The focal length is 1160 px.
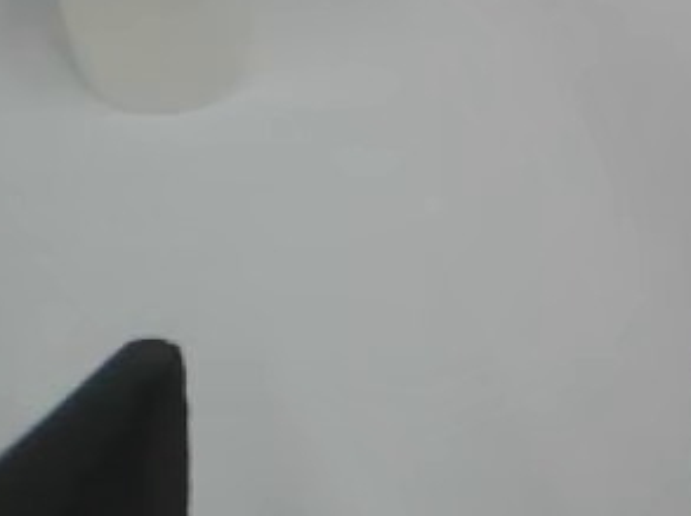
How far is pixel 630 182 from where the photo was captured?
0.334 metres

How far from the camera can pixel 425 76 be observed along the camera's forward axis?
362 mm

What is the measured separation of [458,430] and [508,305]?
0.133 feet

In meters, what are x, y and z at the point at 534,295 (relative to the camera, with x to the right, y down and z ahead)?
(0.049, 0.010, 0.304)

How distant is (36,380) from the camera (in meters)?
0.283

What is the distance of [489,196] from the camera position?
32.8cm

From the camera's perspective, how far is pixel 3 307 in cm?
29.6

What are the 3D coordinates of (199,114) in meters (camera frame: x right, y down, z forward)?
(-0.044, -0.043, 0.347)

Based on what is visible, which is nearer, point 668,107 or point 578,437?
point 578,437

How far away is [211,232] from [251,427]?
0.062m

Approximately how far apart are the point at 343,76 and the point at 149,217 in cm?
8.0

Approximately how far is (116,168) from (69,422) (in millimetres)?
235

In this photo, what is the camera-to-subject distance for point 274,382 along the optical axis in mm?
285

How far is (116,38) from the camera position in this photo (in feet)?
1.058

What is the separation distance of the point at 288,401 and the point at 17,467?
7.37 inches

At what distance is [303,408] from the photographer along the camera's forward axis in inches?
11.04

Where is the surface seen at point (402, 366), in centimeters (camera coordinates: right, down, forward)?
(1.4, 2.6, 28.9)

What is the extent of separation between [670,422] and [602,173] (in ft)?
0.277

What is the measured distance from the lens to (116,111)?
34.6 cm

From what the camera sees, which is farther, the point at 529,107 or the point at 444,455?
the point at 529,107

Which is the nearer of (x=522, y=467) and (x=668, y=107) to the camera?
(x=522, y=467)
